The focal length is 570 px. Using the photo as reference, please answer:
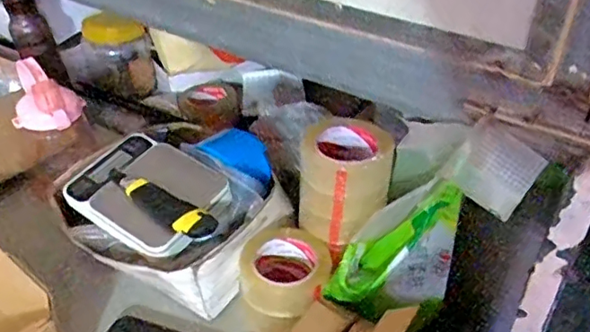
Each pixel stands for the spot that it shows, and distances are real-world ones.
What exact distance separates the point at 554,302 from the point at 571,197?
164mm

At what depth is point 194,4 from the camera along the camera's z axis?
0.808m

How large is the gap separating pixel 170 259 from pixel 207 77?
1.933 ft

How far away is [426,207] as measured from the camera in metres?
0.666

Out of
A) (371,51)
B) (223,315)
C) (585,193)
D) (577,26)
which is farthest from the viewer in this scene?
(223,315)

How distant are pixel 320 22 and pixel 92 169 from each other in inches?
14.98

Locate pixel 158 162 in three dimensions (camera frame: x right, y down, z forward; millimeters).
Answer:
(-190, -4, 795)

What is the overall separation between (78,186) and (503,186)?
555 mm

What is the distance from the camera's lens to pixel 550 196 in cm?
61.3

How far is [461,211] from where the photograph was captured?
0.715m

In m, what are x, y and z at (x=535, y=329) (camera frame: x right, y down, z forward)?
(0.308, 0.210, 0.732)

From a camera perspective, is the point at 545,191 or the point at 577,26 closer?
the point at 577,26

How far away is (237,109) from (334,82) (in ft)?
1.444

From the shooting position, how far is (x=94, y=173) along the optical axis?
80.4cm

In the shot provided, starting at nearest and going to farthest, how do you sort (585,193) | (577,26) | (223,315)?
(577,26), (585,193), (223,315)

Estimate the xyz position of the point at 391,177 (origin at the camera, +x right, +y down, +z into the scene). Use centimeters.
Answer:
(12.5, 1.4, 73.8)

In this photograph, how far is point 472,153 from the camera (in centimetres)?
62.4

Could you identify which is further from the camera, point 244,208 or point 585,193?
point 244,208

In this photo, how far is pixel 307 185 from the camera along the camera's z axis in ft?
2.383

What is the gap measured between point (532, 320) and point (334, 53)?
42.2cm

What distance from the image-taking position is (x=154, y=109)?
1140 millimetres

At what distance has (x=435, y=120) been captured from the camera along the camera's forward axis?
64.6 centimetres
